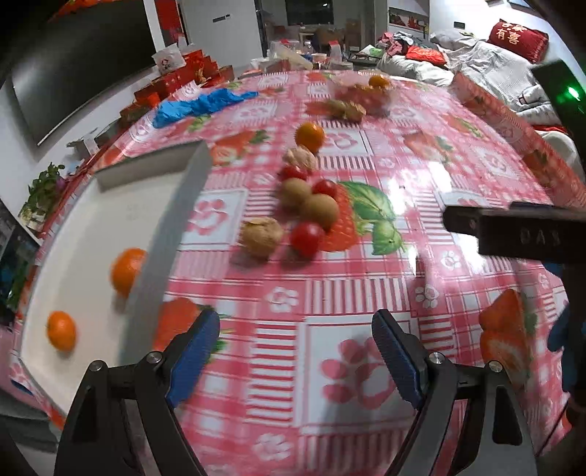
1. If I'm looking through this camera, how far away is point (x=439, y=342)?
~114mm.
2. Say how far point (x=366, y=104) is from point (x=439, y=342).
~328mm.
3. I need to know if point (x=309, y=169) is closer than 90mm to the camera. Write 1 for yes and 0 for no.
0
